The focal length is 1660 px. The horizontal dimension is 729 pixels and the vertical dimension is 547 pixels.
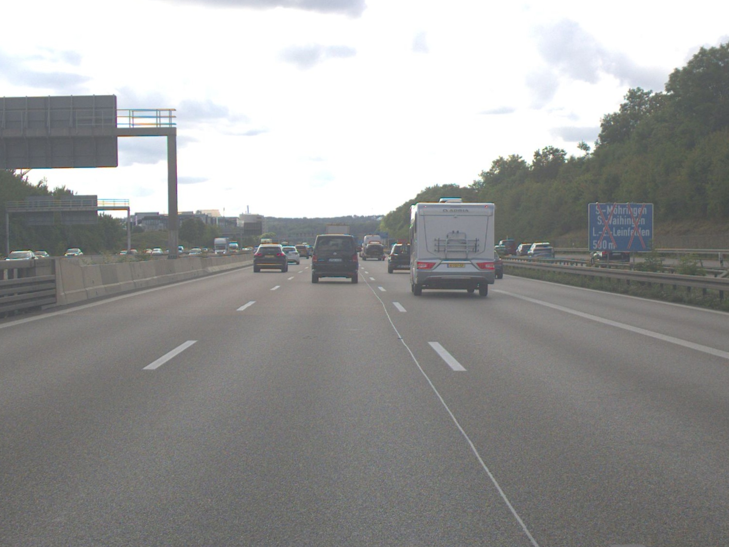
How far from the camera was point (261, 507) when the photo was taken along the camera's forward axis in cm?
968

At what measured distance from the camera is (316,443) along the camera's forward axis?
12673 mm

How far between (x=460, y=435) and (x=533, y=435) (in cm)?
59

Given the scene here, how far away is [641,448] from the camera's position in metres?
12.5

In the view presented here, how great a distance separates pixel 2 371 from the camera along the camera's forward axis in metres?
19.5

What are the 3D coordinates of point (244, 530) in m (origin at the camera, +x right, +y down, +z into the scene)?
(-0.64, 1.36, 8.85)

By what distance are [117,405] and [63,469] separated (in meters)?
4.41

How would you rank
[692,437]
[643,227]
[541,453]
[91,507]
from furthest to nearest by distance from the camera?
[643,227], [692,437], [541,453], [91,507]

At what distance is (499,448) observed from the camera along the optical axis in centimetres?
1243

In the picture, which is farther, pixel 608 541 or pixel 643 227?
pixel 643 227

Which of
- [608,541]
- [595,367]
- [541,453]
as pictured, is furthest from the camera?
[595,367]

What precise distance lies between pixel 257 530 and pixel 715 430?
595 cm

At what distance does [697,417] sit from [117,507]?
678cm

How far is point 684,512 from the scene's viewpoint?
9.58 metres

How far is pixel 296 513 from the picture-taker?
373 inches

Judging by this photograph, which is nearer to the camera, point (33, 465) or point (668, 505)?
point (668, 505)

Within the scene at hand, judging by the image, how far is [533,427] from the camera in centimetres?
1391

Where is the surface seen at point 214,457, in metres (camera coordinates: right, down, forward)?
(-1.06, 1.29, 11.78)

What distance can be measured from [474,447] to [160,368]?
8.19 metres

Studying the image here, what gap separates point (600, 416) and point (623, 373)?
502 cm

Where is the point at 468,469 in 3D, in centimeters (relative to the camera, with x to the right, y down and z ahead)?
(71, 133, 1137)

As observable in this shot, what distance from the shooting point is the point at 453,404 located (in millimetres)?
15926

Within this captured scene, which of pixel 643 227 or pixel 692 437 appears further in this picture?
pixel 643 227
